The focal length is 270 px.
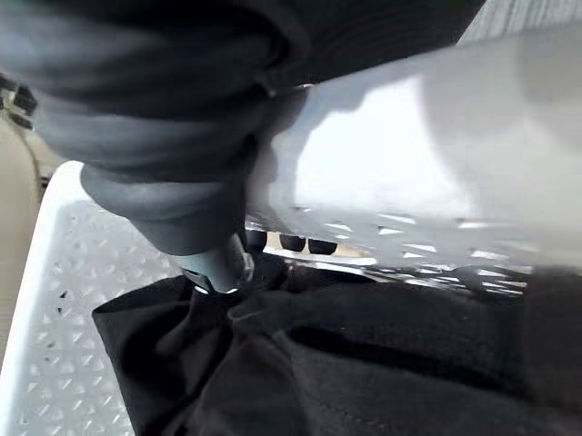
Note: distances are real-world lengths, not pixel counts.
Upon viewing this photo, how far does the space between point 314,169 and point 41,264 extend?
14.8cm

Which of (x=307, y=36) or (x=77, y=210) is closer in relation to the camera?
(x=307, y=36)

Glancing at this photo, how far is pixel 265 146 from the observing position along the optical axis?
2.62 inches

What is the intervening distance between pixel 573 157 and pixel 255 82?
5.3 cm

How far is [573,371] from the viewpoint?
2.79 inches

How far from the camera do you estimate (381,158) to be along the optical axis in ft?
0.19

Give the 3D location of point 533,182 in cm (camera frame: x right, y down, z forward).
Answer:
(4.1, -0.8, 4.5)

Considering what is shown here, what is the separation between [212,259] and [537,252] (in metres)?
0.08

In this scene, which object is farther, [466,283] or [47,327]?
[47,327]

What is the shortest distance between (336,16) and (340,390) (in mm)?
118

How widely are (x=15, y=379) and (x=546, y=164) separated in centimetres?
22.4

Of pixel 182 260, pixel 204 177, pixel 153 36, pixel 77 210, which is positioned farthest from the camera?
pixel 77 210

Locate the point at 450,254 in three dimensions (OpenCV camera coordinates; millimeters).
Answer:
(49, 8, 81)

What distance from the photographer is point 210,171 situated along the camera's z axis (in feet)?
0.19

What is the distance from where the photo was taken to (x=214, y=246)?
2.98 inches

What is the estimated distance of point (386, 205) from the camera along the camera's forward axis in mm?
61

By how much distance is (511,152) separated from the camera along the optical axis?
45 mm

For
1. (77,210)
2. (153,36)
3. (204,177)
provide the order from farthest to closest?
(77,210) > (204,177) > (153,36)

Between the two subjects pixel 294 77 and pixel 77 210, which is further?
pixel 77 210

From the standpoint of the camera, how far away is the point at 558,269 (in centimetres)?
7.1

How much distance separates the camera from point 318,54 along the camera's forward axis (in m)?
0.10

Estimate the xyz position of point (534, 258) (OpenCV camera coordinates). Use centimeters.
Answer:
(6.2, 0.7, 6.8)

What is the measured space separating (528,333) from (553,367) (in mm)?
11
